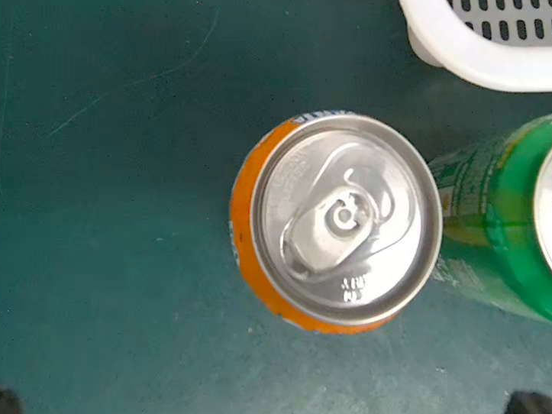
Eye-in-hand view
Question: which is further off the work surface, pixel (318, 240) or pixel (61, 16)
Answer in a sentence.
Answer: It's pixel (318, 240).

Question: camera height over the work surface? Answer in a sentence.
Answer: The camera is at 10.1 inches.

